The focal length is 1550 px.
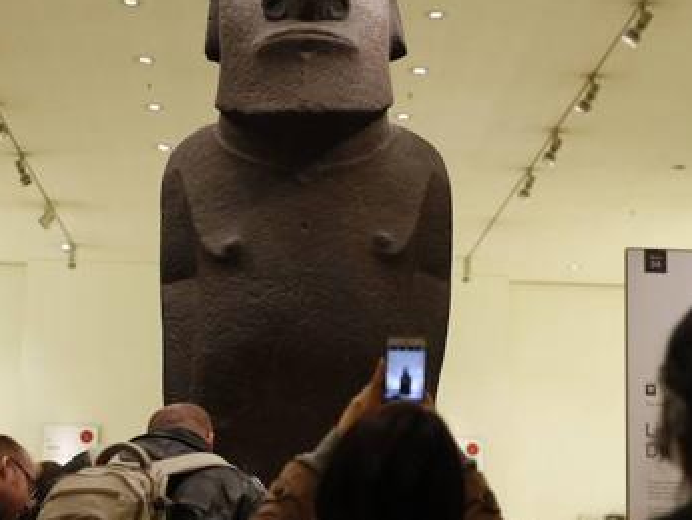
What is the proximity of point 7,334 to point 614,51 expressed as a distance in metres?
10.6

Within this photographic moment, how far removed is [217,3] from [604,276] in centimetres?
1515

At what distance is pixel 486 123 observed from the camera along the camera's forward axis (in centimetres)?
1318

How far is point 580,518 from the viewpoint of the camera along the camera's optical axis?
1944 centimetres

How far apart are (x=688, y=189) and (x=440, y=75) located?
13.9 ft

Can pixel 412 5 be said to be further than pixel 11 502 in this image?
Yes

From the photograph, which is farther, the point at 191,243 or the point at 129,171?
the point at 129,171

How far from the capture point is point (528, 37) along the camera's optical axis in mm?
11104

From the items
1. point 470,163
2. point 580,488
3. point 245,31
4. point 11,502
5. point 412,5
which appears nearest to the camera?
point 11,502

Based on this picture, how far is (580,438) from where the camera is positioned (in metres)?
19.8

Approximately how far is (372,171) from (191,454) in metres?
1.31

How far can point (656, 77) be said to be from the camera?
38.9 feet

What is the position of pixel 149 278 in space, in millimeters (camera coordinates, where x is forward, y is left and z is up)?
(18909, 2399, -220)

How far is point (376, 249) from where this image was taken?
5.06 m

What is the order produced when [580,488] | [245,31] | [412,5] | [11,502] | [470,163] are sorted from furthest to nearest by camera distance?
[580,488] → [470,163] → [412,5] → [245,31] → [11,502]

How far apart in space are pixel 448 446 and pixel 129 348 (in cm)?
1654

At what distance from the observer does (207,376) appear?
5112 millimetres

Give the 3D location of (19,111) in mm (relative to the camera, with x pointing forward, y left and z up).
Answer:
(13167, 2787, 1265)

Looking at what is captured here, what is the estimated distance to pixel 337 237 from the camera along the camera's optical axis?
16.5 ft

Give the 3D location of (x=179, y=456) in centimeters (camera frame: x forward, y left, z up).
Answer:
(421, 45, -53)

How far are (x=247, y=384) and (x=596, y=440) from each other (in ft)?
50.1

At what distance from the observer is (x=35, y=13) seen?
10.8 meters

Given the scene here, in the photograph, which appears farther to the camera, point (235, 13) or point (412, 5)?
point (412, 5)
